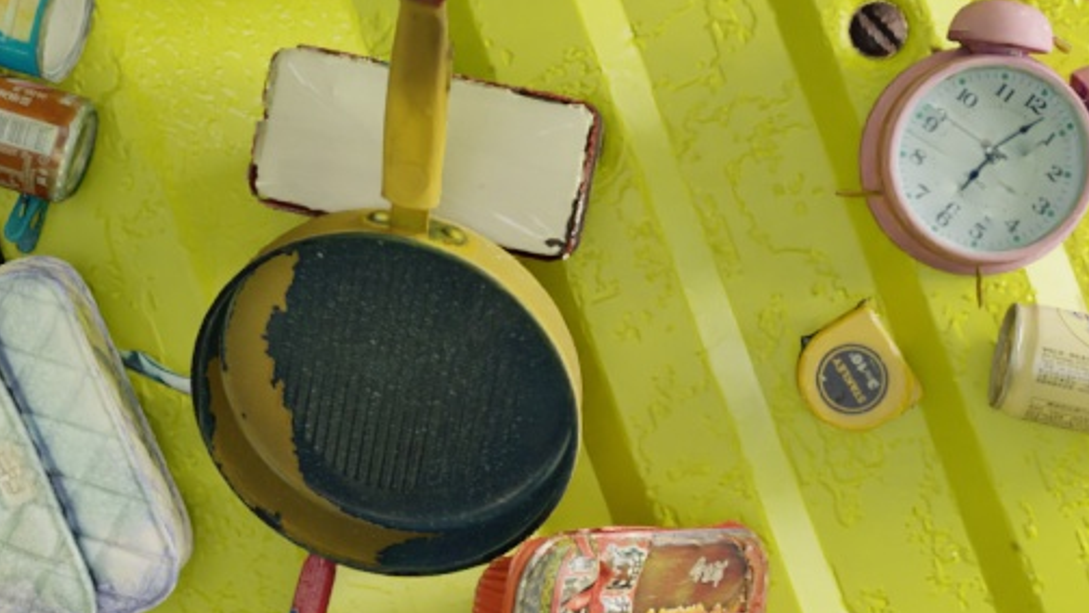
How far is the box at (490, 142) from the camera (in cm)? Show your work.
Endpoints: (257, 121), (592, 189)
Actual size ~ 17.1 cm
Apparent size = sqrt((592 - 257)**2 + (189 - 121)**2) = 342 px
Focal length ~ 1990 px
Distance = focal length * actual size / apparent size = 1990 * 17.1 / 342 = 99.5 cm
